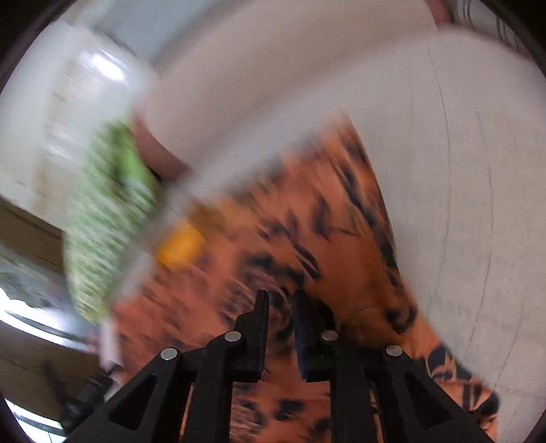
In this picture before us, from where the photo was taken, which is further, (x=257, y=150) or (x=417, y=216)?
(x=257, y=150)

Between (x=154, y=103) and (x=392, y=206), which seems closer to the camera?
(x=392, y=206)

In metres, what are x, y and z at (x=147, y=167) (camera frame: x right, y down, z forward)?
(-0.284, -0.159, 0.380)

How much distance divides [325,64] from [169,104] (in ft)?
0.919

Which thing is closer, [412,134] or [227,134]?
[412,134]

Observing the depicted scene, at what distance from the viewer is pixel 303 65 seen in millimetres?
250

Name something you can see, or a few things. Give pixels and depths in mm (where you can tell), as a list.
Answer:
- pillow (102,222): 304 mm
- garment (307,239)

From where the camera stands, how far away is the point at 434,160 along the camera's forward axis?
11.5 centimetres

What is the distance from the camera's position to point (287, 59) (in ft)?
0.796

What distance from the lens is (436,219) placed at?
0.105m

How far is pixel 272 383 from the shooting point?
0.119m

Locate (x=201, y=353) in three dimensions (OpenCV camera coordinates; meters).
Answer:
(-0.032, 0.048, 0.076)

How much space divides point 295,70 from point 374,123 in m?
0.203

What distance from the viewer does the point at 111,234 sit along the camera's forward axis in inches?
12.60

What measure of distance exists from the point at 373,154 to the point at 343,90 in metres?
0.127

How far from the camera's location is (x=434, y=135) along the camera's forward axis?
11.8 centimetres

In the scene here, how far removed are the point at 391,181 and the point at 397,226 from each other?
36 mm

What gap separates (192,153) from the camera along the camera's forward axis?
0.359 meters
